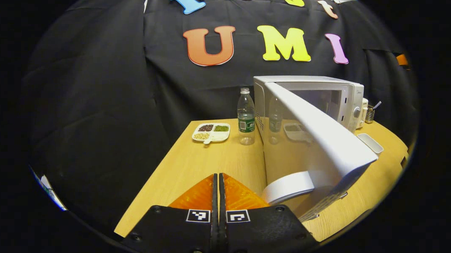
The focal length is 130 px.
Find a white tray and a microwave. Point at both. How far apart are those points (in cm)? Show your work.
White tray: pixel (218, 136), depth ≈ 51.9 cm
Microwave: pixel (325, 103), depth ≈ 41.0 cm
Gap in the image plane ≈ 44.1 cm
Depth gap = 51.9 - 41.0 = 10.9 cm
Straight-line distance = √(gap in the image plane² + depth gap²) = √(44.1² + 10.9²) = 45.4 cm
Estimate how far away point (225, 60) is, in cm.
69.0
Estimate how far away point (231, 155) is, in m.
0.407
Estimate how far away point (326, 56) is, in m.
0.625
